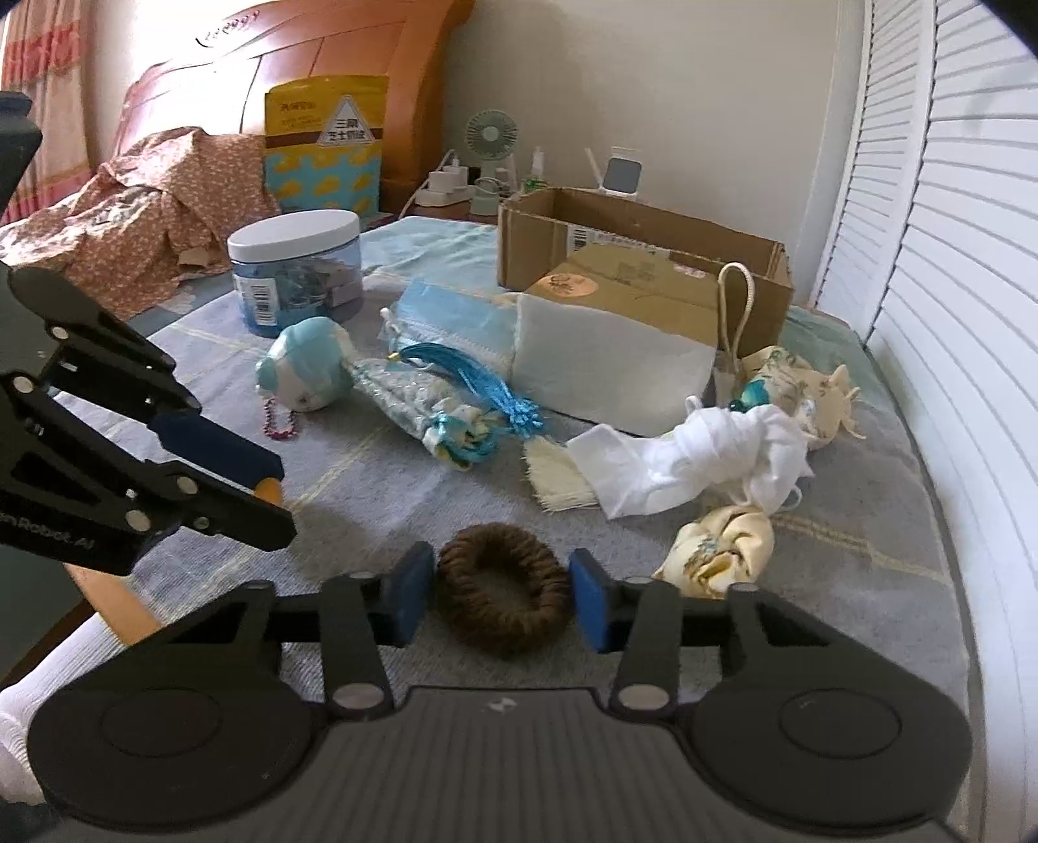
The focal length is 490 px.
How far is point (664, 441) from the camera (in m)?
0.179
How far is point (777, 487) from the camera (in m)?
0.156
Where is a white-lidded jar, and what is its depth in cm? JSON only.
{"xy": [293, 264], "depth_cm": 28.1}
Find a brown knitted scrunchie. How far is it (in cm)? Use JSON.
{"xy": [499, 630], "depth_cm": 13.5}
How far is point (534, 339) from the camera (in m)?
0.228
